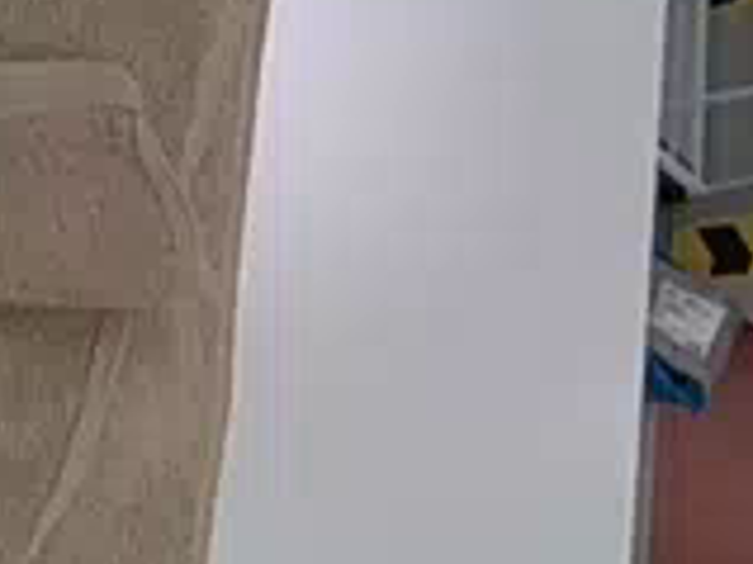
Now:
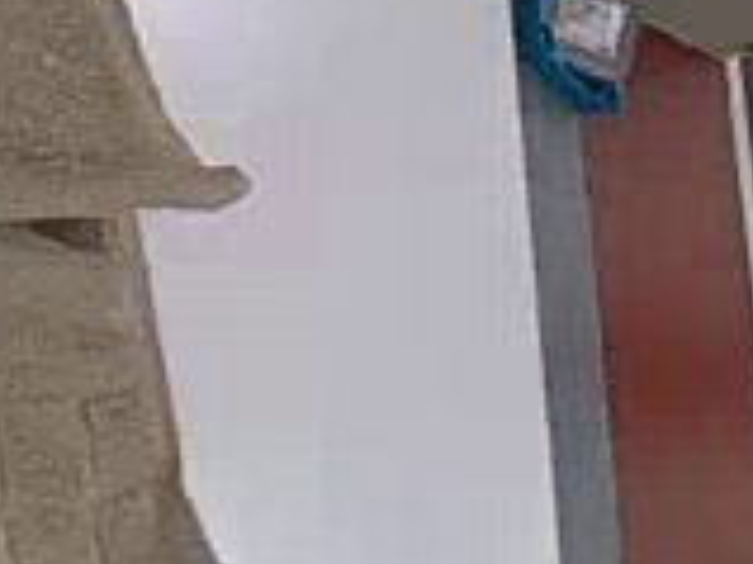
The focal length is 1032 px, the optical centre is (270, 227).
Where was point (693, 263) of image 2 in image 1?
out of view
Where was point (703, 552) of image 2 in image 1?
out of view
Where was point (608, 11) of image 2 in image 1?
[709, 310]
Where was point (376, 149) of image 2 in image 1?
out of view
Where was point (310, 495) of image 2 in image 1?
out of view
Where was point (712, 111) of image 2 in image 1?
out of view
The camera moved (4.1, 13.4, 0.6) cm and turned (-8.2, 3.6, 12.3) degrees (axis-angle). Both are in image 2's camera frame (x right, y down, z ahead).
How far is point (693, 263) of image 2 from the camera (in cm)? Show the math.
Same point in image 1: out of view, so can't triangulate
Estimated depth: about 255.6 cm
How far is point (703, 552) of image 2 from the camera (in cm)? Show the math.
Same point in image 1: out of view, so can't triangulate
Estimated depth: about 234.9 cm
